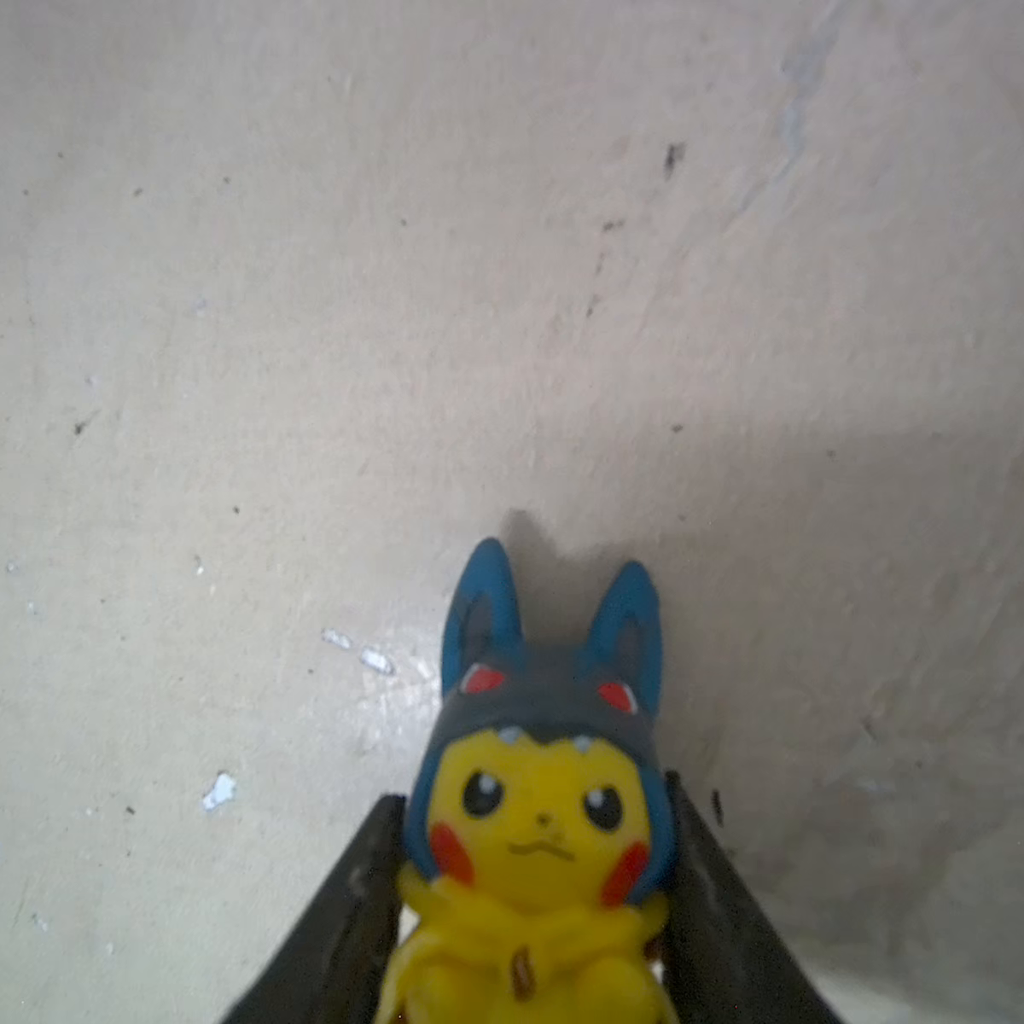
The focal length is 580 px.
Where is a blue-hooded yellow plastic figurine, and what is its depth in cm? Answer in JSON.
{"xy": [536, 819], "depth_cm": 7.1}
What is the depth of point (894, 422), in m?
0.088
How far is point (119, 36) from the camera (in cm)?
11.6
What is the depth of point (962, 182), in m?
0.083
